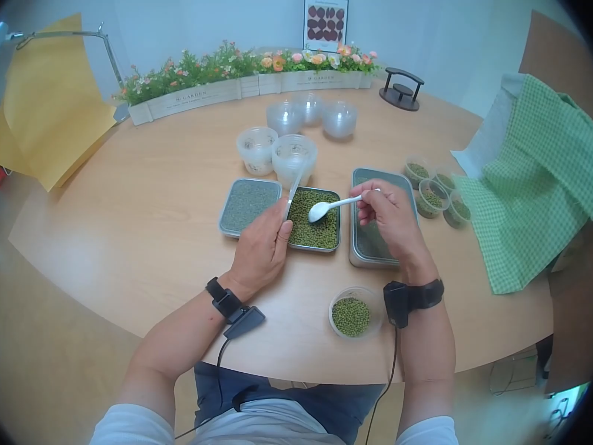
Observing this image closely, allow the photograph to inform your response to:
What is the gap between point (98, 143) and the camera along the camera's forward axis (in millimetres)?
558

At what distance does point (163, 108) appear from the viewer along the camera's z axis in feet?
2.064

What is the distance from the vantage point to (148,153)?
1.801ft

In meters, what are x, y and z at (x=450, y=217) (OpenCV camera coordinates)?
(0.389, -0.010, 0.481)

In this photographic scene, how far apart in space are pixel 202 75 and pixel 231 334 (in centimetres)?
74.5

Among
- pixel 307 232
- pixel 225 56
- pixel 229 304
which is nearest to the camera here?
pixel 229 304

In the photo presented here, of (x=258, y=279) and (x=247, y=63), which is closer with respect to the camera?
(x=258, y=279)

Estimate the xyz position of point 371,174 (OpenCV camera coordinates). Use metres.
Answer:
(0.169, -0.106, 0.483)

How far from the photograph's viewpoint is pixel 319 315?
37.3cm

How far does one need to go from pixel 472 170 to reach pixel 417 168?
0.290 meters

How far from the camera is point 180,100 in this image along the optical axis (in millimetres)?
638

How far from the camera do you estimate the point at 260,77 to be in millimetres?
686

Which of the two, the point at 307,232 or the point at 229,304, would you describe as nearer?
the point at 229,304

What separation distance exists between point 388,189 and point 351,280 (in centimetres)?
18.6

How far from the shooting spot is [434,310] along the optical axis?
260 millimetres

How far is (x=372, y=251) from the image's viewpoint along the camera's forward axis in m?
0.414

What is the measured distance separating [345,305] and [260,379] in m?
0.327

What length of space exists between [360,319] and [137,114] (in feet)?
2.968

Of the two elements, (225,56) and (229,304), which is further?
(225,56)

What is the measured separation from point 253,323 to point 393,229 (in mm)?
253

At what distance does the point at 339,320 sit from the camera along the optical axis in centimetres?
36.1

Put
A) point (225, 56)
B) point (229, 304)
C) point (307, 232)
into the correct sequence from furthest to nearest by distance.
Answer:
point (225, 56) → point (307, 232) → point (229, 304)

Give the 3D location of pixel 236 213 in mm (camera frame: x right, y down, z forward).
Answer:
(-116, -18, 437)
